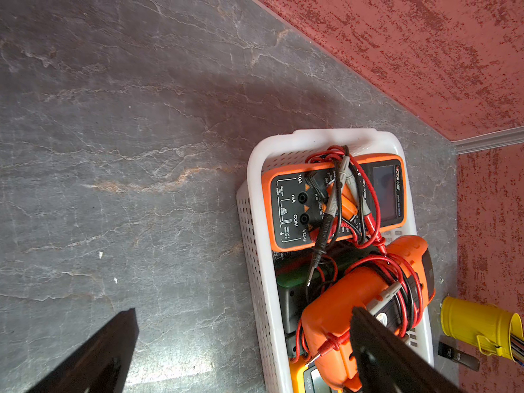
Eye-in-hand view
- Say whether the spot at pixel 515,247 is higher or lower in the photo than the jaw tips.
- Higher
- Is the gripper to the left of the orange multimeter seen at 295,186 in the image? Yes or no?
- Yes
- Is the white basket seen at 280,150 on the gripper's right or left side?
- Right
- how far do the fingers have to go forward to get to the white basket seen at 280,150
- 14.4 cm
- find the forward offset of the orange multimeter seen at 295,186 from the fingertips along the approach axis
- 12.5 cm
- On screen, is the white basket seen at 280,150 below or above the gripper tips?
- Above
